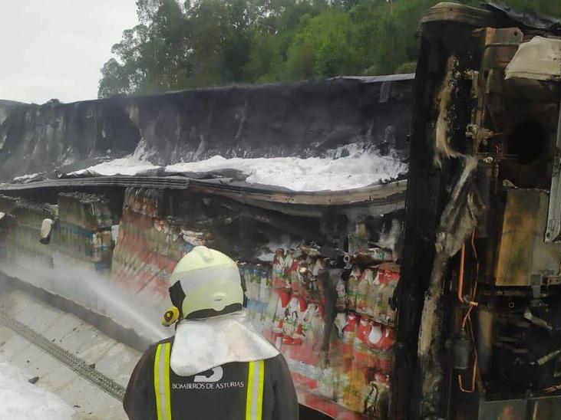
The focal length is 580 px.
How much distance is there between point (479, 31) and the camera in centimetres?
343

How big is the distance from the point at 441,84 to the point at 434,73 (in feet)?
0.26

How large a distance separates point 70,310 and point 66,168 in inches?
110

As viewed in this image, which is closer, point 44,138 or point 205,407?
point 205,407

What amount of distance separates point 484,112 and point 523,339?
54.4 inches

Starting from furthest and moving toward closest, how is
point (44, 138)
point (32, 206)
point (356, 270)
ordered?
point (44, 138), point (32, 206), point (356, 270)

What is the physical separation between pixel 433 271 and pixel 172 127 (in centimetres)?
523

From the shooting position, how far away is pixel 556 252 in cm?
360

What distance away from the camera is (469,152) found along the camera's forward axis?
11.5 ft

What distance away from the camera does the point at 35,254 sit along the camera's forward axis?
29.7 ft

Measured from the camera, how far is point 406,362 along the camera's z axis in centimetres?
379

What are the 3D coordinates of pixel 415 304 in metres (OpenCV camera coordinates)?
(0.83, 0.59, 3.75)

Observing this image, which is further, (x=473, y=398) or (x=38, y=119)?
(x=38, y=119)

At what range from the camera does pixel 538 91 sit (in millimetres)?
3491

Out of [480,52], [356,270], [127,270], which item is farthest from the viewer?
[127,270]

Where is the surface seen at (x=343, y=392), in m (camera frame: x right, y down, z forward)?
(0.45, 1.32, 4.28)

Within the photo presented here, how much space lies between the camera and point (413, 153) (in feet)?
12.1

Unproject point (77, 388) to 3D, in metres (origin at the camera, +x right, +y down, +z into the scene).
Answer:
(-2.20, 1.94, 6.14)

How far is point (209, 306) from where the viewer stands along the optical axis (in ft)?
7.12

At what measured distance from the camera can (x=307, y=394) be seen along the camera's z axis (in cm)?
455

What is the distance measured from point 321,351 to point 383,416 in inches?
26.7

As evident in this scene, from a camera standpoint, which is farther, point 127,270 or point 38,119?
point 38,119

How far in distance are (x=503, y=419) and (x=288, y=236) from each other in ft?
6.94
